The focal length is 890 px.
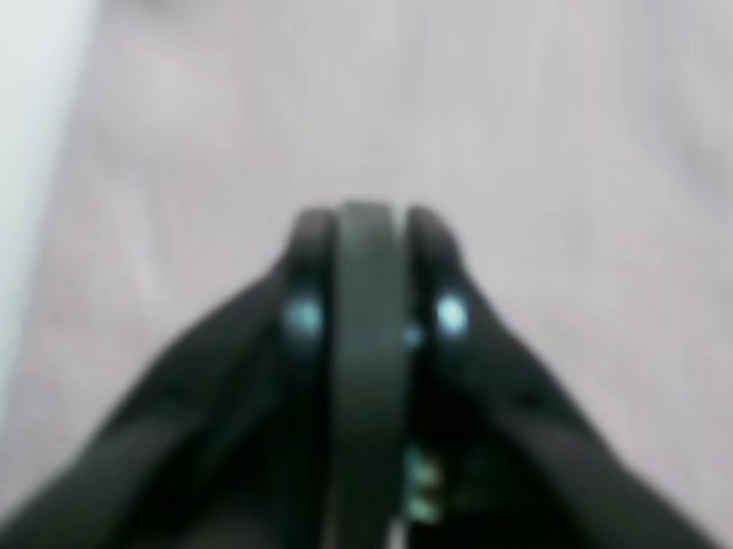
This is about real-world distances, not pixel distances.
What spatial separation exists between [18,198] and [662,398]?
13.1 cm

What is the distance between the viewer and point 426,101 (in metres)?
0.18

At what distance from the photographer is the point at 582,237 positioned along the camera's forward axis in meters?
0.18

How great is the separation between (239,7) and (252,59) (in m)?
0.01

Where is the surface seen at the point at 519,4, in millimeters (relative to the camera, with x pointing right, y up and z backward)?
(30, 54, -180)

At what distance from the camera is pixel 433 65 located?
0.586ft

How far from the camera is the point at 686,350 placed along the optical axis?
0.576ft

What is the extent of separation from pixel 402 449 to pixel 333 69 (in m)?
0.10

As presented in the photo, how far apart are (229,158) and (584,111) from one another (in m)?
0.07

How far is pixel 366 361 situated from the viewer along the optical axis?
96 millimetres

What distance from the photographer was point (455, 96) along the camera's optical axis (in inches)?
7.02

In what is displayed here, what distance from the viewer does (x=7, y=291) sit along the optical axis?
6.63 inches

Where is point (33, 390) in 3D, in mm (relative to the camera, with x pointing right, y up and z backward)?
(-64, -22, -167)

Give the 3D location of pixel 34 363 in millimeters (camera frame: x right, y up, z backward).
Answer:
(-63, -17, -167)

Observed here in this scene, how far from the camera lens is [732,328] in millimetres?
177

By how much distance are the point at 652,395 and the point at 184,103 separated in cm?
10.8

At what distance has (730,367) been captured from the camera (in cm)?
17.5
